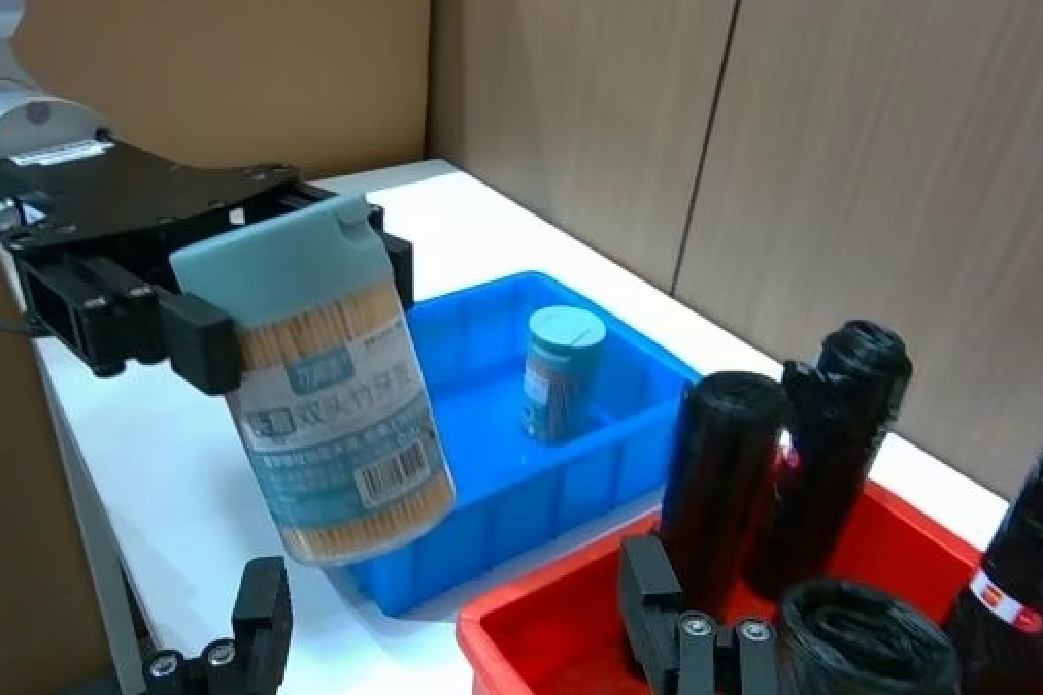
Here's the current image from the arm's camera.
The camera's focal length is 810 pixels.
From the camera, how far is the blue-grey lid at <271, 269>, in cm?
17.4 cm.
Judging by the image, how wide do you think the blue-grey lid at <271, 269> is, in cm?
2.0 cm.
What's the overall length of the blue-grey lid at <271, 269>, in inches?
1.7 in.
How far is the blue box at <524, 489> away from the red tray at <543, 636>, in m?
0.078 m.
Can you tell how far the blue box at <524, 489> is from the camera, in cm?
42.7 cm.
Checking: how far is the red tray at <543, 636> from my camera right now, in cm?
37.2 cm.
